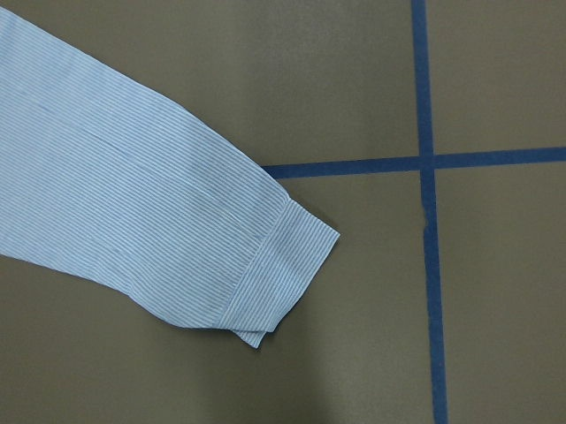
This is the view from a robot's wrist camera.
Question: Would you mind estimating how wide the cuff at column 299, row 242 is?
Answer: About 4.0 cm.

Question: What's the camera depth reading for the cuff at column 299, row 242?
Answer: About 27.7 cm.

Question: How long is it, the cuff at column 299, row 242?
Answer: About 9.0 cm.

